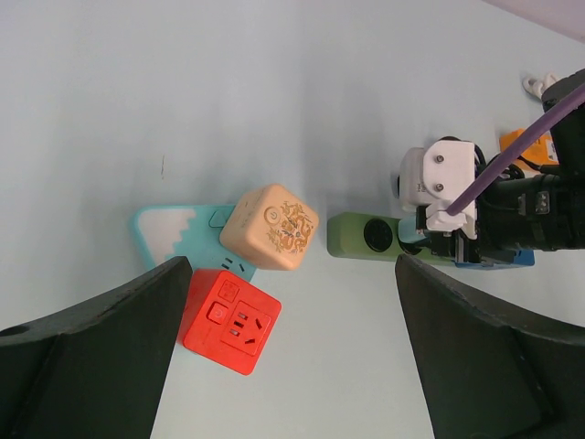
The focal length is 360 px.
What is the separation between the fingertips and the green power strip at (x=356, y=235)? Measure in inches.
9.6

